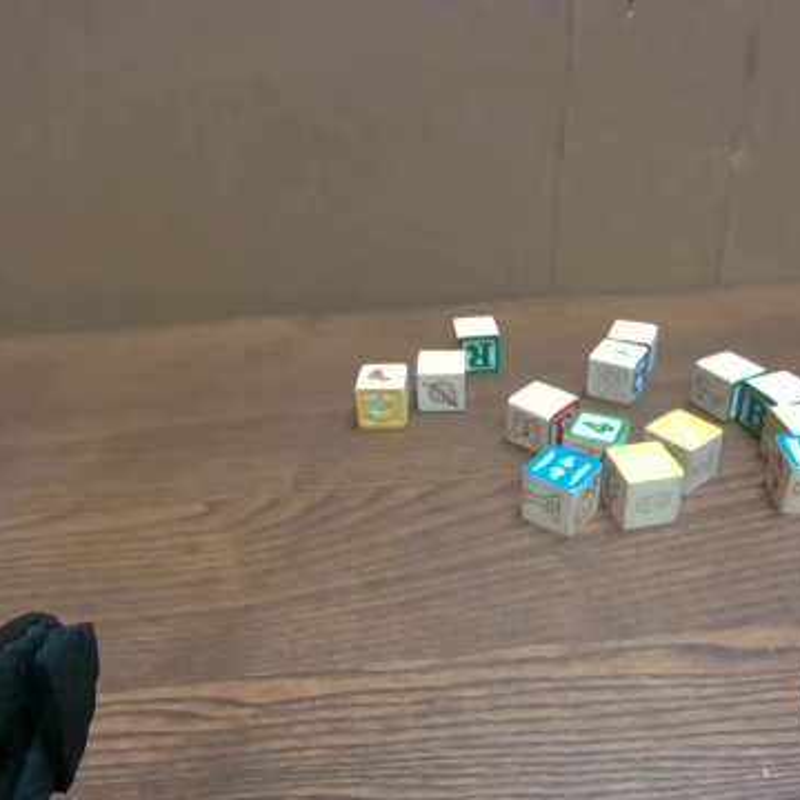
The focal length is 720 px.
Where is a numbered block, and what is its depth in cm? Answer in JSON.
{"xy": [641, 467], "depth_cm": 35.9}
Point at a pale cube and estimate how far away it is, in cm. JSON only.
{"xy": [681, 432], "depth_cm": 38.7}
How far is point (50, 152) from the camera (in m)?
0.571
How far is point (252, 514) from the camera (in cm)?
38.8
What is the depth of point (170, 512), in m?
0.393
